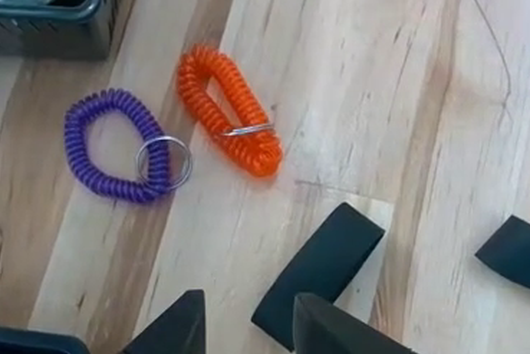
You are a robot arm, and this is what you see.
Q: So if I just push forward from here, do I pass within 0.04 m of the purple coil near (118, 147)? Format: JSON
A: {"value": false}
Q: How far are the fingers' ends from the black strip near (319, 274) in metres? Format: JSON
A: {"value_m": 0.073}
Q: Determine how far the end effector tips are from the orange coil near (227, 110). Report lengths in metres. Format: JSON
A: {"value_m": 0.115}
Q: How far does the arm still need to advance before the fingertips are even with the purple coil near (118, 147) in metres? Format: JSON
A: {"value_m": 0.106}
